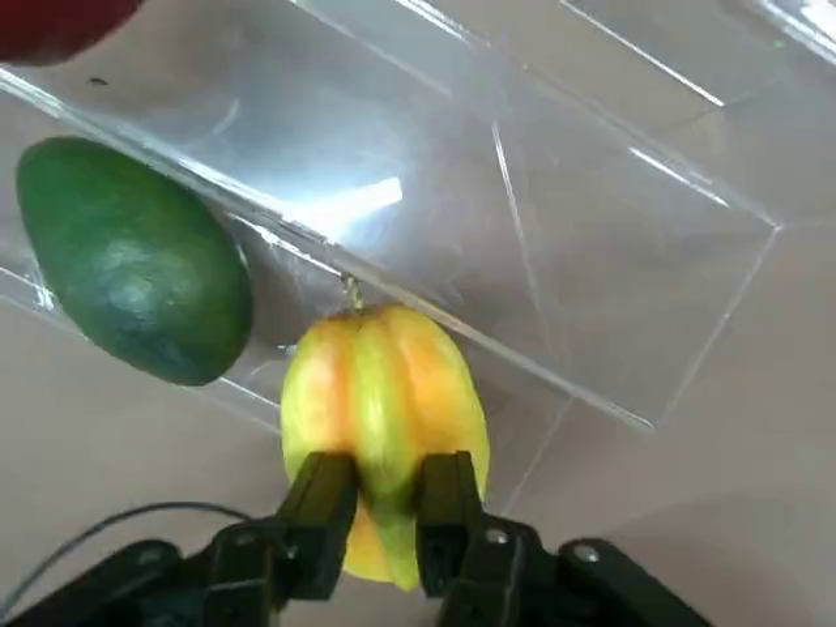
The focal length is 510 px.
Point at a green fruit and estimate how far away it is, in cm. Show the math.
Location: (137, 261)
Edges: (18, 199), (250, 327)
Size in the image = √((250 − 18)² + (327 − 199)²) = 265 px
Actual size ≈ 8.3 cm
Depth = focal length × actual size ÷ size in the image = 510 × 8.3 ÷ 265 = 16.0 cm
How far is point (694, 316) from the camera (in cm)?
25.6
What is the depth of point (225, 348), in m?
0.17
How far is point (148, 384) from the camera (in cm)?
24.0
